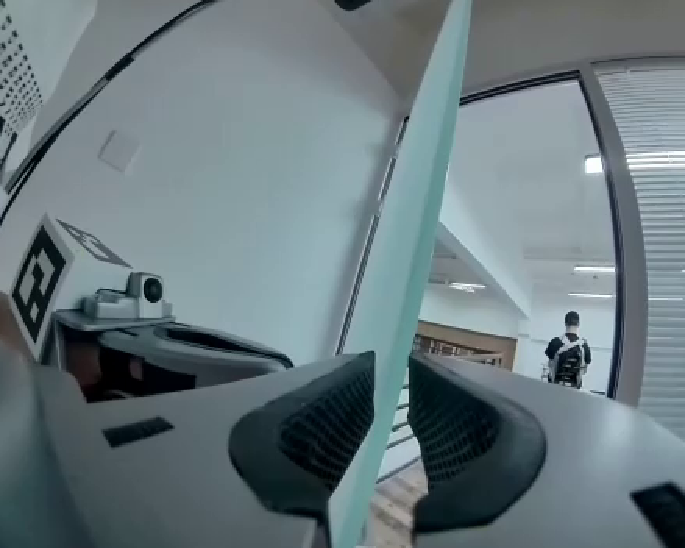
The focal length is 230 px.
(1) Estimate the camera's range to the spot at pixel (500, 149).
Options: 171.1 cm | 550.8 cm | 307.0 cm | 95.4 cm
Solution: 171.1 cm
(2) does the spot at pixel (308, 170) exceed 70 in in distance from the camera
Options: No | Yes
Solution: No
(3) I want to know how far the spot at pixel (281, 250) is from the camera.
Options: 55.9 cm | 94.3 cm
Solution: 94.3 cm
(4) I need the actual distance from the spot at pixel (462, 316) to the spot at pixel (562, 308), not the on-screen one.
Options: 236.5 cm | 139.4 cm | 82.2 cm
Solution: 236.5 cm
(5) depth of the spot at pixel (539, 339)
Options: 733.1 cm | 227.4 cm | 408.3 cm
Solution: 408.3 cm
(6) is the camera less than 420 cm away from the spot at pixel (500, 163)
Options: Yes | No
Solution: Yes
